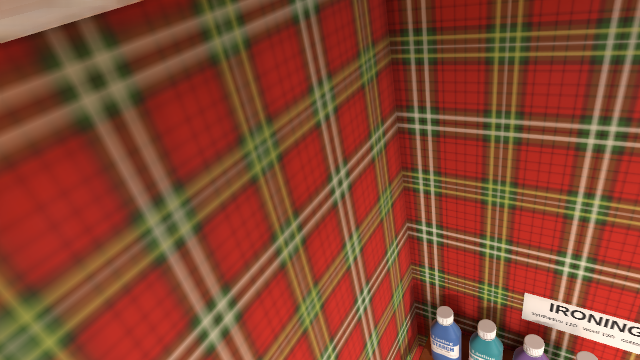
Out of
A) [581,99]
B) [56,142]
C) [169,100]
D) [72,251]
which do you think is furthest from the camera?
[581,99]

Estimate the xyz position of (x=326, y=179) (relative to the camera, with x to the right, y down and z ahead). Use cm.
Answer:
(1.1, -0.1, 69.7)

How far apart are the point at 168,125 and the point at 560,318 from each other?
3.336ft

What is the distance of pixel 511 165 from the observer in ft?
2.721

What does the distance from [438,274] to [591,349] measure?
394 millimetres

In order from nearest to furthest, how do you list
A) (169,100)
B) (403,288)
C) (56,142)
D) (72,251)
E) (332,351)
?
(56,142)
(72,251)
(169,100)
(332,351)
(403,288)

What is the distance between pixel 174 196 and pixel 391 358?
937mm

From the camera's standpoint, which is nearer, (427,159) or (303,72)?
(303,72)

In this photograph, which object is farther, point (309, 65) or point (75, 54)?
point (309, 65)

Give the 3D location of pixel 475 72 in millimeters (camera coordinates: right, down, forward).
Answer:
(298, -206, 764)

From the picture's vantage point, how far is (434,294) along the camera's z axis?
118.1 cm

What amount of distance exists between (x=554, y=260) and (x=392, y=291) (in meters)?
0.392

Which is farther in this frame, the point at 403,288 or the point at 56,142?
the point at 403,288

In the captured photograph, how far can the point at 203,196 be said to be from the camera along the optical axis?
1.547 ft

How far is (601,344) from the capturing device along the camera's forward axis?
0.959 meters

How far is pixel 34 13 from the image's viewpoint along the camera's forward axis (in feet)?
0.870

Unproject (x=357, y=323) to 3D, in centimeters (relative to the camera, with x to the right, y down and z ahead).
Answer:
(8.5, 32.6, 90.5)

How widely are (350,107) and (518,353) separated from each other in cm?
74.2

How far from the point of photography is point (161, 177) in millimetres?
420

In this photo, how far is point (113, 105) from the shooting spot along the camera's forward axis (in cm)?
36.6

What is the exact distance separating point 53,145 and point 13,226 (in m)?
0.070

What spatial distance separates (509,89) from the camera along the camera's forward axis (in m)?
0.748

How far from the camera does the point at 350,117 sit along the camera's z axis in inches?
28.92
